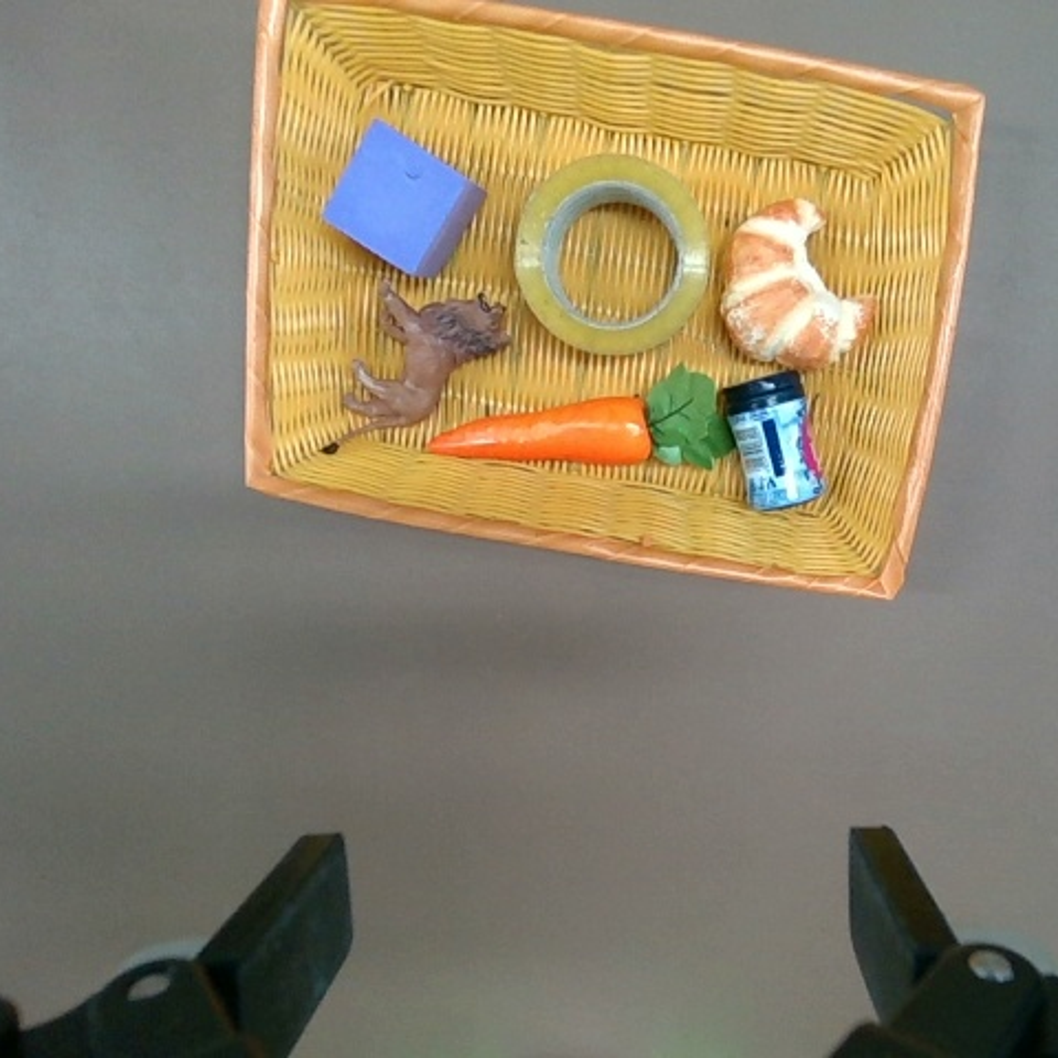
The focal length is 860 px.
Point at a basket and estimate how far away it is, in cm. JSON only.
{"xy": [512, 93], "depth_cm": 49.7}
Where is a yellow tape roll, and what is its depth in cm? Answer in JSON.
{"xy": [596, 181], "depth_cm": 47.5}
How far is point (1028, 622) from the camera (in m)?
0.560
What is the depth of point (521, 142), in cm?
51.4
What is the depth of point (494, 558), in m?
0.561
